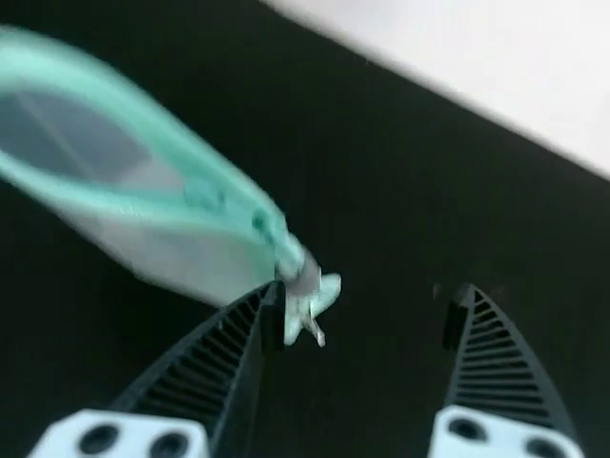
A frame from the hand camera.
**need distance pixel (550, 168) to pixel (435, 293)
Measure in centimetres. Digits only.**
17.7

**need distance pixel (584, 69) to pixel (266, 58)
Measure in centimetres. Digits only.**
29.3

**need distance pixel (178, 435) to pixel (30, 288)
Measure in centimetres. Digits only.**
32.4

